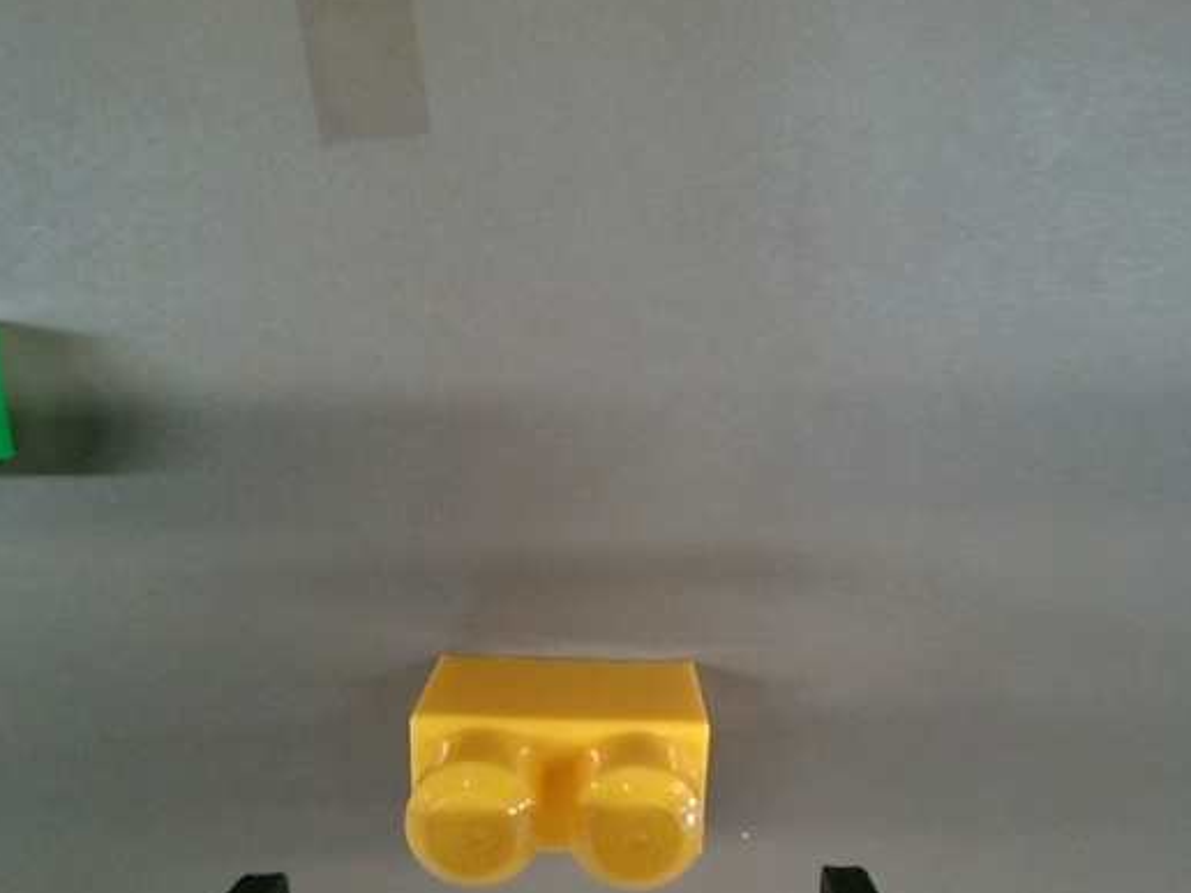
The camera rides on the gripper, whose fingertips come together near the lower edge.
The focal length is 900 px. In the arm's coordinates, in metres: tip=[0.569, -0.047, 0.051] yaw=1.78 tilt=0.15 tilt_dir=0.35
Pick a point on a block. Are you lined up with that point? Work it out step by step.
Block: pixel (575, 758)
Going straight down, the gripper lands at: (564, 826)
Offset right in the picture ≈ 0.002 m
Offset up in the picture ≈ 0.011 m
Picture right, in the arm's axes = (cos(yaw), sin(yaw)) = (cos(1.78), sin(1.78)) = (-0.208, 0.978)
Picture up, in the arm's axes = (-sin(yaw), cos(yaw)) = (-0.978, -0.208)
Move = offset right · picture right + offset up · picture up = 0.002 · (-0.208, 0.978) + 0.011 · (-0.978, -0.208) = (-0.011, 0.000) m
New position = tip + move = (0.569, -0.047) + (-0.011, 0.000) = (0.558, -0.047) m
Length of the move = √((-0.011)² + 0.000²) = 0.011 m
Lined up (within 0.02 m)? 0.011 < 0.02, so yes
